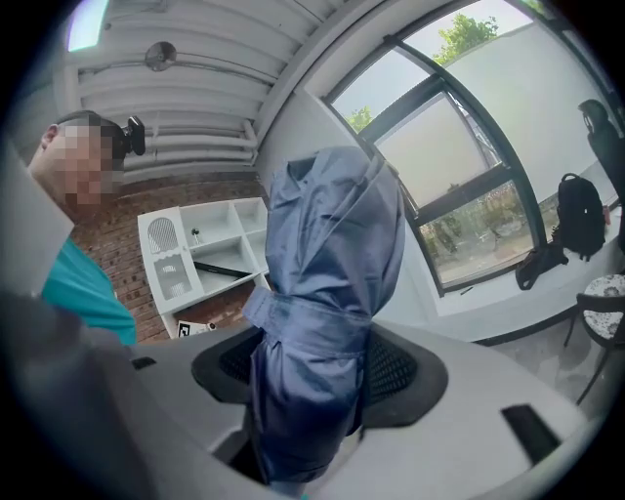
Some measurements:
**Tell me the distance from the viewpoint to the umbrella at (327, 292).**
roughly 2.7 inches

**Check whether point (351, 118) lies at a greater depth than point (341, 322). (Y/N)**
Y

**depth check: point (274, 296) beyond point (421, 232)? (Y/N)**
N

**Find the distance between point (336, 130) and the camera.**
roughly 37.6 inches

